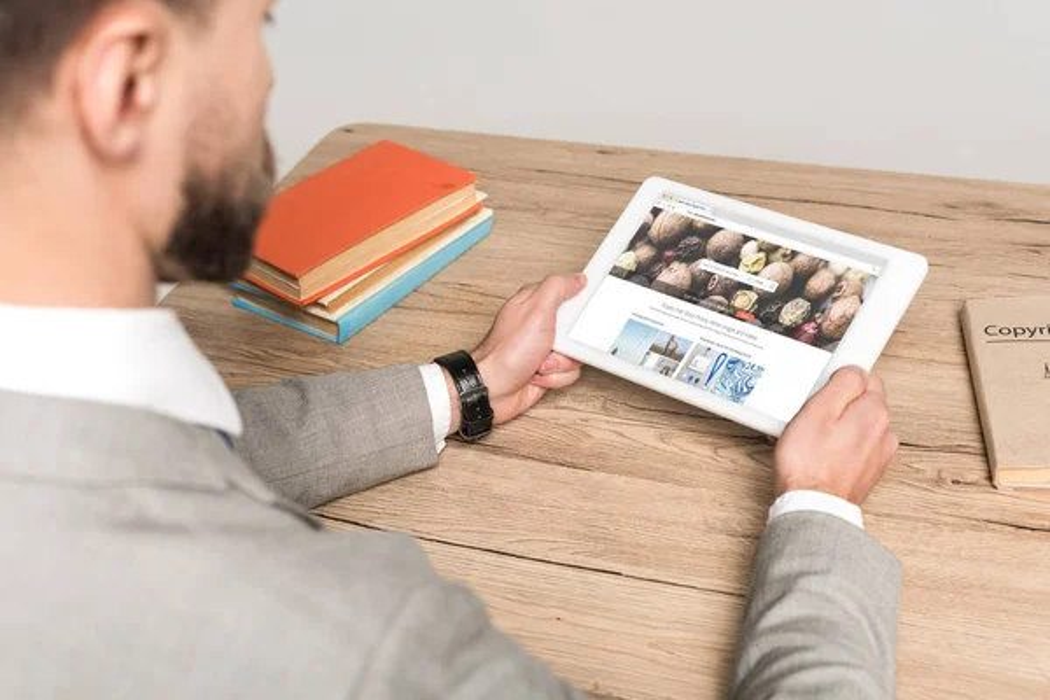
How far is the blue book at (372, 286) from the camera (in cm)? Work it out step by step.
Opposite edges: (232, 304), (492, 224)
Actual size ≈ 33.7 cm
Size in the image = sqrt((492 - 232)^2 + (304 - 224)^2) = 272 px
Focal length ≈ 1160 px
Distance from the camera = focal length * actual size / size in the image = 1160 * 33.7 / 272 = 143.7 cm
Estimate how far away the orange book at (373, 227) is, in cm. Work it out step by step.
Opposite edges: (246, 279), (446, 162)
Actual size ≈ 29.3 cm
Size in the image = sqrt((446 - 246)^2 + (279 - 162)^2) = 232 px
Distance from the camera = focal length * actual size / size in the image = 1160 * 29.3 / 232 = 146.5 cm
